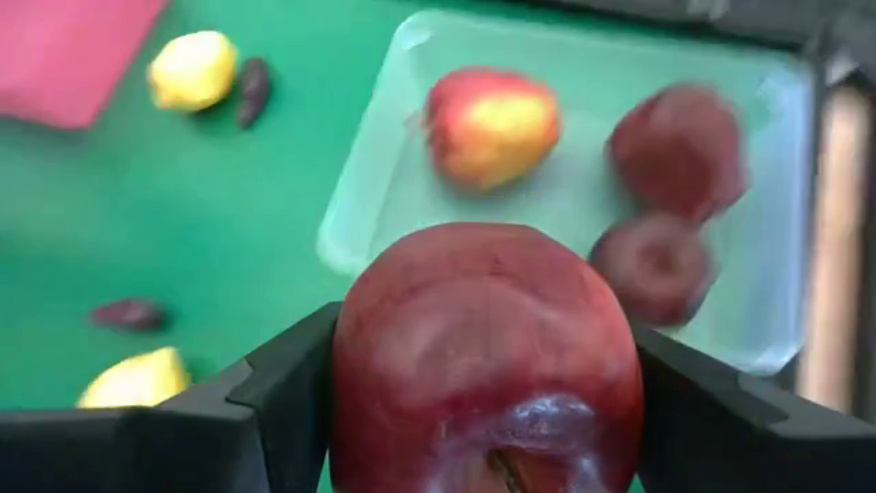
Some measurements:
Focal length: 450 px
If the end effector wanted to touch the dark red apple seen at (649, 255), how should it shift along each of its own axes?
10.0 cm to the right; 2.8 cm down; 11.8 cm forward
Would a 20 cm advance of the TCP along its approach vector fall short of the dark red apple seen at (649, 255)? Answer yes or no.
no
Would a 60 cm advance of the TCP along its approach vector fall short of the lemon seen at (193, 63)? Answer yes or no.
no
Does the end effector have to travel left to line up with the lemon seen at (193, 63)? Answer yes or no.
yes
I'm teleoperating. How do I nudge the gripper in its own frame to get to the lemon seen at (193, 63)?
20.0 cm to the left; 7.0 cm up; 27.4 cm forward
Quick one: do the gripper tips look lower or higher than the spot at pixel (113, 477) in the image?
higher
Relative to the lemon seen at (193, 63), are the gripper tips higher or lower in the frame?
lower
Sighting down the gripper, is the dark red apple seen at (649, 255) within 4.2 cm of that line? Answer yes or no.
no
